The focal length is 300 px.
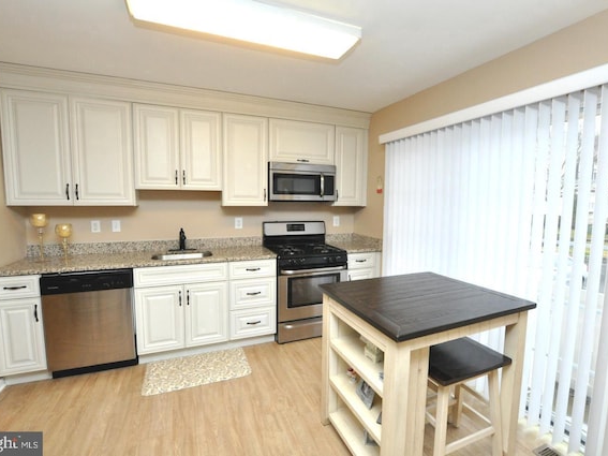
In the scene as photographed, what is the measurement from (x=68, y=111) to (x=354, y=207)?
10.2 ft

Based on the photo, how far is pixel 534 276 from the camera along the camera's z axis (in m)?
1.88

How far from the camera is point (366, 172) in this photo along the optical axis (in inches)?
145

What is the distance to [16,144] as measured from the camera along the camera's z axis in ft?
8.14

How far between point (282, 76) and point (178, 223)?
184 centimetres

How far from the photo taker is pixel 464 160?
2330mm

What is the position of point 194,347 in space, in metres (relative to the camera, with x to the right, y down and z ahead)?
(-1.03, 1.12, 2.86)

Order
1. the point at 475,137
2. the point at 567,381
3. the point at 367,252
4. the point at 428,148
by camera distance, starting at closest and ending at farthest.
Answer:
1. the point at 567,381
2. the point at 475,137
3. the point at 428,148
4. the point at 367,252

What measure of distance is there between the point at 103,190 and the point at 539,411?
3.74 meters

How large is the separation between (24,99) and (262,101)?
6.36 ft

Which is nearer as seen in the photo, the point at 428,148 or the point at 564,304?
the point at 564,304

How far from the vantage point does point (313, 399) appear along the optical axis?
2.24m

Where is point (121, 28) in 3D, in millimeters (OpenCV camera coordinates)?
(-1106, -1214, 1854)

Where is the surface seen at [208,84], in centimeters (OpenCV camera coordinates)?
(-86, -130, 273)

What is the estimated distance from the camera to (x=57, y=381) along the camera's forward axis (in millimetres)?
2469

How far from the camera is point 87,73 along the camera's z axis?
2522 millimetres

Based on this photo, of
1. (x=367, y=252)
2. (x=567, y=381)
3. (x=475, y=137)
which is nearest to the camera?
(x=567, y=381)

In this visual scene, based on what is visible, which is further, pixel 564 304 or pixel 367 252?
pixel 367 252

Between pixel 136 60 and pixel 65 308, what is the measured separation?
1.98m

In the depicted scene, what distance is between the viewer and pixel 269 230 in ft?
11.6

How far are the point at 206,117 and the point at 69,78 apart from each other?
3.55 feet

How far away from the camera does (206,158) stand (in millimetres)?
3021

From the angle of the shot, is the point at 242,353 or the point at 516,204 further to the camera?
the point at 242,353
